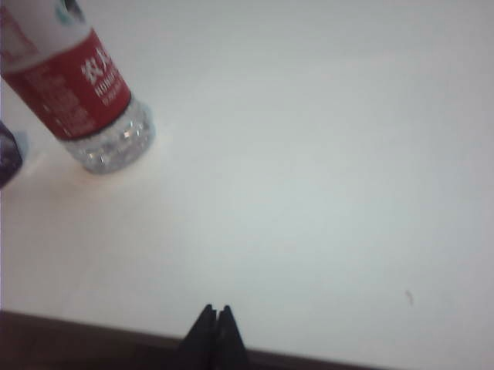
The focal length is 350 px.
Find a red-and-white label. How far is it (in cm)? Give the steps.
Position in the image: (72, 88)
Opposite edges: (20, 97), (93, 31)
Apparent span = sqrt((93 - 20)**2 + (97 - 31)**2) = 98 px
Actual span ~ 5.3 cm
Distance from the camera = focal length * actual span / apparent span = 350 * 5.3 / 98 = 18.9 cm
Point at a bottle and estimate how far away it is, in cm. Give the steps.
Position in the image: (57, 65)
Opposite edges: (28, 106), (108, 54)
Apparent span = sqrt((108 - 28)**2 + (106 - 54)**2) = 95 px
Actual span ~ 5.1 cm
Distance from the camera = focal length * actual span / apparent span = 350 * 5.1 / 95 = 18.8 cm
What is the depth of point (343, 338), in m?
0.154
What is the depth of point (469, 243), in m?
0.165
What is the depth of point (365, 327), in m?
0.155
